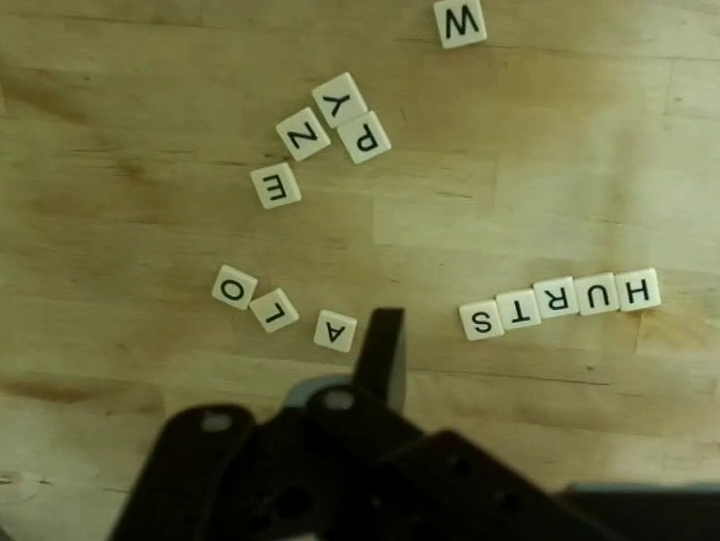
Compare the point at (x=193, y=478) with the point at (x=142, y=270): which one is closer to the camera?

point at (x=193, y=478)

depth of the point at (x=276, y=270)
I need it in inches. Just the number.

13.6

Which is closer to where the photo was taken from, the point at (x=53, y=481) or the tile near (x=334, y=330)?

tile near (x=334, y=330)

